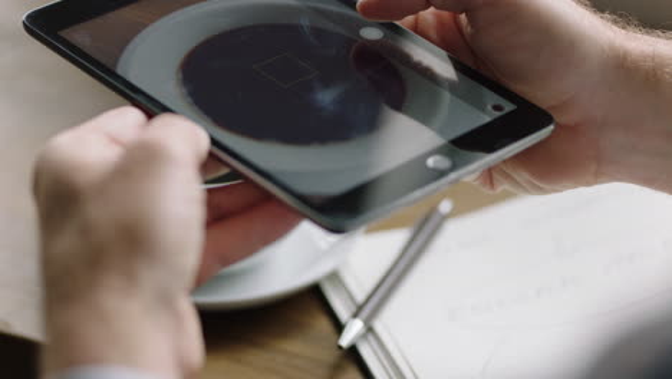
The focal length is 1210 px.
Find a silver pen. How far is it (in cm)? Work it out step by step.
Position in the image: (395, 273)
Endpoints: (341, 348), (448, 200)
Size in the image = √((448 − 341)² + (348 − 200)²) = 183 px
True size ≈ 11.7 cm
Distance from the camera = focal length × true size ÷ size in the image = 1210 × 11.7 ÷ 183 = 77.4 cm
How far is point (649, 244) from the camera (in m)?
0.81
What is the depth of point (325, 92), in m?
0.70
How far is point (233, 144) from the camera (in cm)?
66.4
